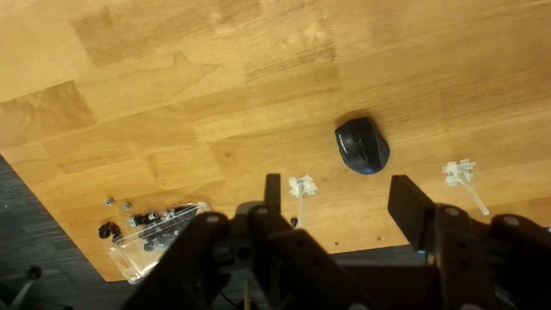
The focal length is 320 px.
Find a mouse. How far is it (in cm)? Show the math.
Position in the image: (364, 149)
Opposite edges: (345, 122), (378, 171)
Size in pixels = sqrt((378 - 345)^2 + (171 - 122)^2) = 59 px
Actual size: about 9.3 cm
Depth = focal length * actual size / size in pixels = 320 * 9.3 / 59 = 50.4 cm
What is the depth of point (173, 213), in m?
0.612
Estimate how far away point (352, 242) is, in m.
0.615
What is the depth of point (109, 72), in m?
0.486
